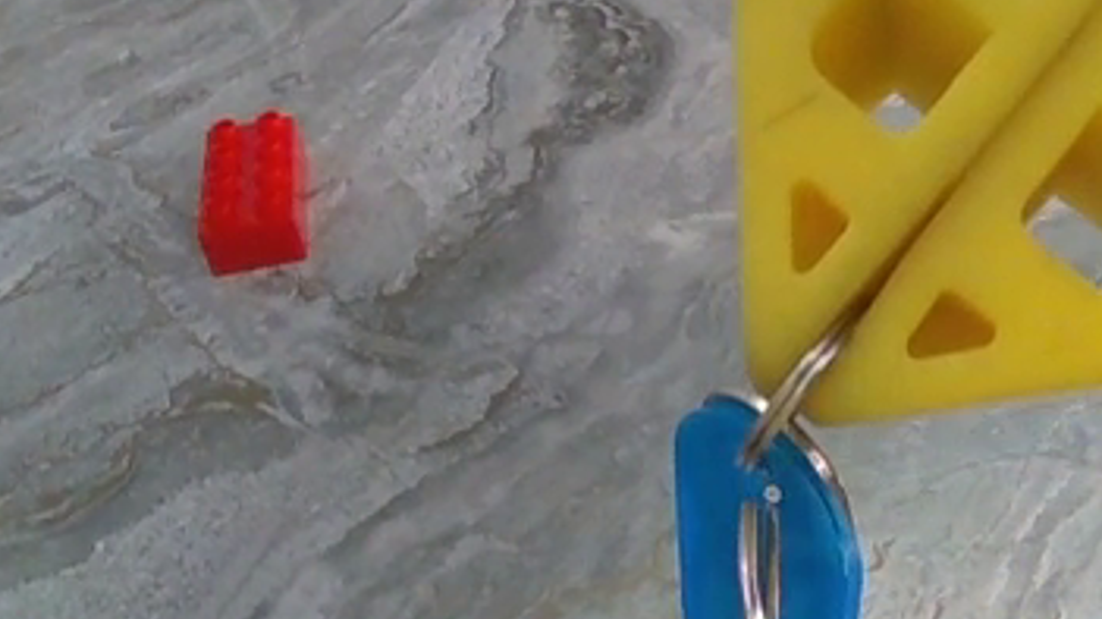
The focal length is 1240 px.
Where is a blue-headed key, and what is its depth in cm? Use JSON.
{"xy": [714, 479], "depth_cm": 9.9}
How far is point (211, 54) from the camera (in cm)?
52.6
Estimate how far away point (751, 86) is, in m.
0.091
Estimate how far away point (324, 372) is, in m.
0.381
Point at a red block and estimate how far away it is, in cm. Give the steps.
Pixel: (255, 164)
Opposite edges: (202, 193), (302, 193)
Size in the image = 302 − 202 = 100 px
Real size ≈ 3.4 cm
Distance = focal length × real size ÷ size in the image = 1240 × 3.4 ÷ 100 = 42.2 cm
